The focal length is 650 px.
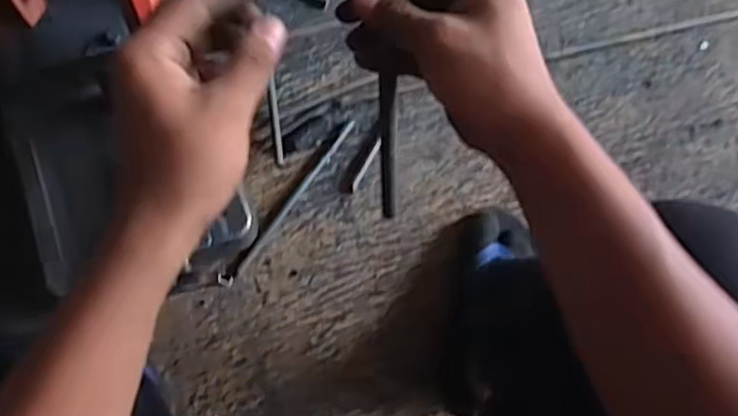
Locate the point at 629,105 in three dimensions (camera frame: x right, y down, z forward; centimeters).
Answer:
(34.8, -13.9, 93.7)

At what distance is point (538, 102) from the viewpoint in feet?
1.073

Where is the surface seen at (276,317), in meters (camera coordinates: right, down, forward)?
(-0.121, 0.139, 0.815)

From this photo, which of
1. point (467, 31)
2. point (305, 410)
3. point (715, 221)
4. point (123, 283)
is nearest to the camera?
point (123, 283)

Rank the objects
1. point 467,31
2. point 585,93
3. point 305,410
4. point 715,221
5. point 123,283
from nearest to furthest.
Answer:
point 123,283, point 467,31, point 715,221, point 305,410, point 585,93

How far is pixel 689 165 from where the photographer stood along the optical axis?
0.931 m

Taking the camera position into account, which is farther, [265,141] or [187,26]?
[265,141]

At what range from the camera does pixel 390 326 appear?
83.1cm

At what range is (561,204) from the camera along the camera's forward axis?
34.0 centimetres

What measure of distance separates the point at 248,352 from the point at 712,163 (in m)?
0.666

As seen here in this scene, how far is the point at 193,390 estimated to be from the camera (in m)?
0.784

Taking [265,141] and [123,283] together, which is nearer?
[123,283]

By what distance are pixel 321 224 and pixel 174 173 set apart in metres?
0.577

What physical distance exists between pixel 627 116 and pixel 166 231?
0.799 metres

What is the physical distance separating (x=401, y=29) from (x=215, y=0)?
0.098 metres

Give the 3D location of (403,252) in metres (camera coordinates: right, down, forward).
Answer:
(0.039, 0.058, 0.853)

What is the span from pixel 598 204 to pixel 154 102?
0.701ft

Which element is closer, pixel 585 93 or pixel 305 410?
pixel 305 410

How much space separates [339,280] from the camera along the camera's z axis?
2.746ft

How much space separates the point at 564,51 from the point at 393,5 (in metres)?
0.651

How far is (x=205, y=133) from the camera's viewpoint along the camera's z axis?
10.87 inches

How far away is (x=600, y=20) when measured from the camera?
3.168 feet

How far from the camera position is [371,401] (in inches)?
31.96
